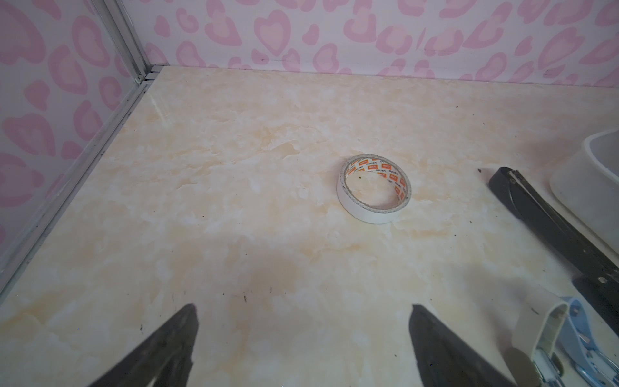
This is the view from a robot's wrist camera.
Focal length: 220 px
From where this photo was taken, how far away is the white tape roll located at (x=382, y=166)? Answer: Roughly 304 mm from the viewpoint.
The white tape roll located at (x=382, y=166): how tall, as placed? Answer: It stands 21 mm high.
